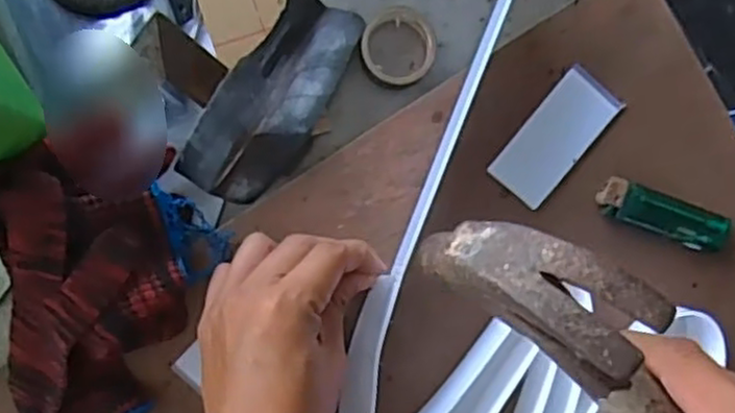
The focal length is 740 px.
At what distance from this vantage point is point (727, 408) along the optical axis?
28.6 centimetres

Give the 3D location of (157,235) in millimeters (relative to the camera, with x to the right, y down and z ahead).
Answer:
(-117, 17, 411)

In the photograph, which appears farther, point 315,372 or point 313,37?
point 313,37

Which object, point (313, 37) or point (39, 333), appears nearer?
point (39, 333)

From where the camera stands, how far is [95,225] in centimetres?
39.3

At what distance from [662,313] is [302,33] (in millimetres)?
279

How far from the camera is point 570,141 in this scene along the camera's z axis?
45.4 cm

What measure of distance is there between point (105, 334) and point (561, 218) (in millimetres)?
275

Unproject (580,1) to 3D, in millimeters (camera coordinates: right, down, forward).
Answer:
(125, -118, 455)

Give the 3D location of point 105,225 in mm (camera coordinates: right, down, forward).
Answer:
(-141, 11, 396)

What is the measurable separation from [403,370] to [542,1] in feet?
0.788

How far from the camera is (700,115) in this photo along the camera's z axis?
1.493ft

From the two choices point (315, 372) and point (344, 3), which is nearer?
point (315, 372)

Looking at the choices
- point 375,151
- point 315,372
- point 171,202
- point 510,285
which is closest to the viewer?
point 510,285

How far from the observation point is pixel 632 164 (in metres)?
0.456

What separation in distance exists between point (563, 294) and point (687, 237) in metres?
0.228

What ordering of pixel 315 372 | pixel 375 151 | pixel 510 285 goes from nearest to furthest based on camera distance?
pixel 510 285 → pixel 315 372 → pixel 375 151

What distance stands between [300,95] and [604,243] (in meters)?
0.204

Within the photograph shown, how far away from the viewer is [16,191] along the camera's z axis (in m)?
0.371

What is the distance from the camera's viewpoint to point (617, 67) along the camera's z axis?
0.455 m

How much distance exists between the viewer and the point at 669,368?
0.306 metres

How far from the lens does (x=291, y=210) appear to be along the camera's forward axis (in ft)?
1.444

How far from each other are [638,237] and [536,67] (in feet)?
0.395
